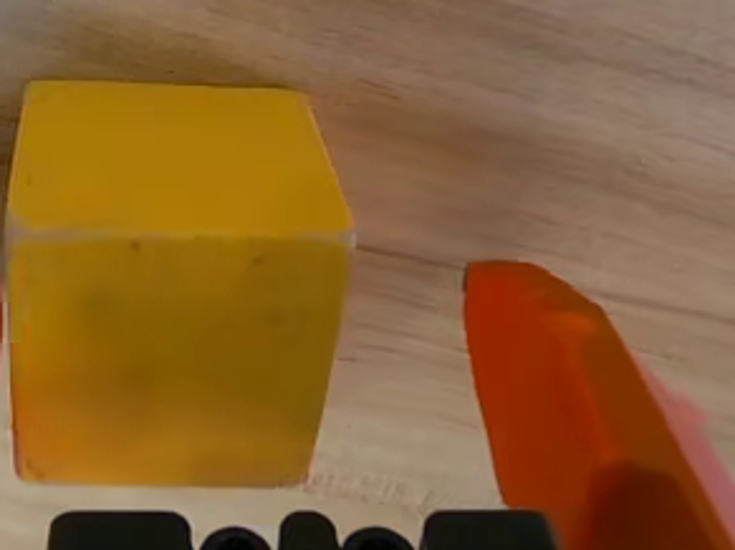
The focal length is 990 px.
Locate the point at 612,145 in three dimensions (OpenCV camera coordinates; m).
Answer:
(0.036, -0.020, 0.157)

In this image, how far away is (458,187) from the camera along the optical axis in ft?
0.512

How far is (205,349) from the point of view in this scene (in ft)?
0.372

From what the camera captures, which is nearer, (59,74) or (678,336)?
(59,74)

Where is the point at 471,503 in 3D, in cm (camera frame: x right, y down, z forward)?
(1.9, 4.4, 20.0)

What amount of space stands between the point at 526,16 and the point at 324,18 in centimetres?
2.8

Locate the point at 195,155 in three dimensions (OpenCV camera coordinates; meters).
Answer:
(-0.021, -0.015, 0.118)

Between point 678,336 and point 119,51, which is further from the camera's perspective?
point 678,336

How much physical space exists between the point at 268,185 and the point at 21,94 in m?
0.044

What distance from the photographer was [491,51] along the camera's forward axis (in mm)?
144

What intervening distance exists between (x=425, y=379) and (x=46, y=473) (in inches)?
3.03

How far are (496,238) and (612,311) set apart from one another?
28 millimetres

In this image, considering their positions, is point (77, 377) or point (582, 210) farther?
point (582, 210)

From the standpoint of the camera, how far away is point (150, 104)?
0.129 m

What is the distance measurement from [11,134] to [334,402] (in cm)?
7.5

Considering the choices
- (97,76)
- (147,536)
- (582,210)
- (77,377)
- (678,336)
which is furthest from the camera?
(678,336)

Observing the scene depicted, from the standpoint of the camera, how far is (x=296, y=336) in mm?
115

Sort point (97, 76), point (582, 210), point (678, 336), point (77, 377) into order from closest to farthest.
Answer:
point (77, 377)
point (97, 76)
point (582, 210)
point (678, 336)

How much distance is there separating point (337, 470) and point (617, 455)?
0.275 ft

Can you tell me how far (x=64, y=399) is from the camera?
0.114m

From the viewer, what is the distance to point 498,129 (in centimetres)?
15.1

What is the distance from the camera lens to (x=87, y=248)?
0.103 meters

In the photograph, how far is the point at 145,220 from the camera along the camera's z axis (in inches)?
4.13
